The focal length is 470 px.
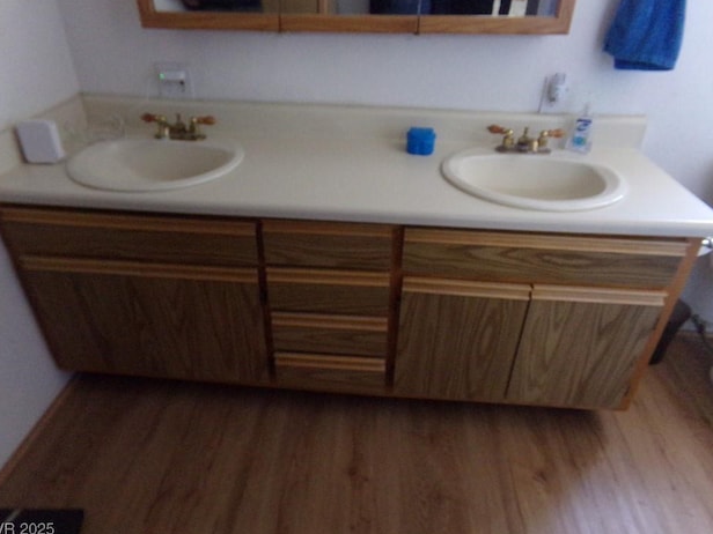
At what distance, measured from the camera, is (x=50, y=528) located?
4.10 ft

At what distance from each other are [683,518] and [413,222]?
114 centimetres

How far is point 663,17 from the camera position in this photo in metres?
1.31

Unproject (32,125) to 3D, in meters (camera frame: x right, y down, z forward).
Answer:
(-0.92, -0.40, 1.32)

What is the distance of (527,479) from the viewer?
55.7 inches

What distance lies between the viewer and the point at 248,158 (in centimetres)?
144

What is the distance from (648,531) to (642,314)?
604 millimetres

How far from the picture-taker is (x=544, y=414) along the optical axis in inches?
63.6

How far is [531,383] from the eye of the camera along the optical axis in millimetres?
1426

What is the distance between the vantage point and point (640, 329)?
129 cm

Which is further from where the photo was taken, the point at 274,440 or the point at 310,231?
the point at 274,440

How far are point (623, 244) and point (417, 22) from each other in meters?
0.84

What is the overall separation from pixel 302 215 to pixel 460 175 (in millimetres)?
484

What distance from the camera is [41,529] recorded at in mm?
1246

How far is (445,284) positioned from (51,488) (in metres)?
1.29

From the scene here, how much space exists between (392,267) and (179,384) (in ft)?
3.15

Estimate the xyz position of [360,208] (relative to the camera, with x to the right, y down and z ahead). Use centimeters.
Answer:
(1, -15, 117)

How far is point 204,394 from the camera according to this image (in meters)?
1.66

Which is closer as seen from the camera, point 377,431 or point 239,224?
point 239,224

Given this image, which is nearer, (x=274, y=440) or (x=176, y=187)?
(x=176, y=187)

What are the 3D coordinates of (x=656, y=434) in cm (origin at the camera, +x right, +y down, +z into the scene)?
(100, 56, 157)
